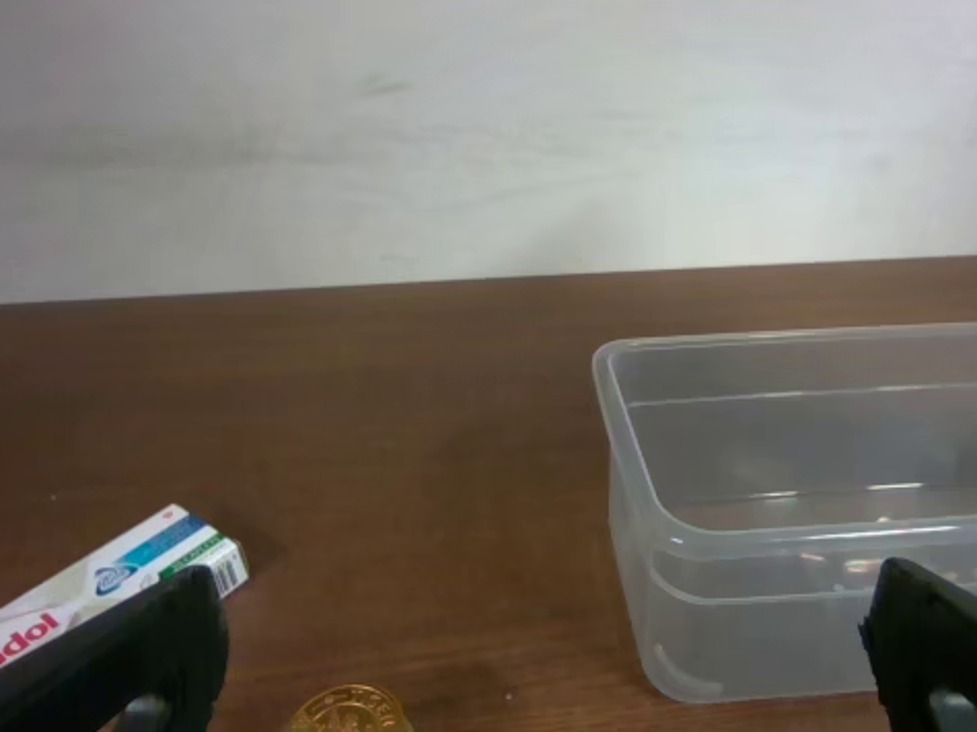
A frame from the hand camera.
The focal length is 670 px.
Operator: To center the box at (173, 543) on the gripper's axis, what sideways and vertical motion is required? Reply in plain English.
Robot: The sideways and vertical offset from the gripper's axis to the box at (173, 543) is 17.2 cm to the left and 13.4 cm down.
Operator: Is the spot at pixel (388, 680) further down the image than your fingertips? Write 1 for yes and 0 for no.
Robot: 1.
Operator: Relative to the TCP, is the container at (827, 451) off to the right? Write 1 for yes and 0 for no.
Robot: 1
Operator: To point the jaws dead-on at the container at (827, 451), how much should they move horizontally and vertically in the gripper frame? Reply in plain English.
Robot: It's 14.3 cm to the right and 12.2 cm down.
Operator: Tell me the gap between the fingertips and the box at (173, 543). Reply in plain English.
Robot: About 27.3 cm straight-line.
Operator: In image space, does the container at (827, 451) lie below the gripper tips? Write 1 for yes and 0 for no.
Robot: 0.
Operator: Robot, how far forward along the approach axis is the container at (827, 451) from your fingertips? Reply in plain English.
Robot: The container at (827, 451) is 22.1 cm ahead.
